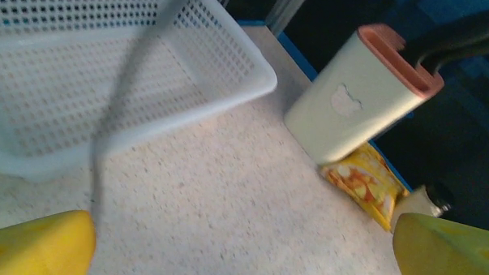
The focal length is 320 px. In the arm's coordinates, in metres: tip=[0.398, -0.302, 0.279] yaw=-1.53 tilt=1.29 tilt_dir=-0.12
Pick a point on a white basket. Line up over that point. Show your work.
White basket: at (62, 20)
Going straight down, the gripper lands: below the image
Error right in the image ≈ -0.158 m
Error up in the image ≈ 0.343 m
Image right, in the arm's axes = (cos(yaw), sin(yaw)) = (cos(-1.53), sin(-1.53)) = (0.041, -0.999)
Image up, in the arm's axes = (-sin(yaw), cos(yaw)) = (0.999, 0.041)
Move = error right × image right + error up × image up = -0.158 × (0.041, -0.999) + 0.343 × (0.999, 0.041) = (0.336, 0.172) m
Goal = tip + move = (0.398, -0.302) + (0.336, 0.172) = (0.734, -0.130) m
Distance to move = √(0.336² + 0.172²) = 0.377 m
Lined up before the move (within 0.02 m)? 0.377 ≥ 0.02, so no
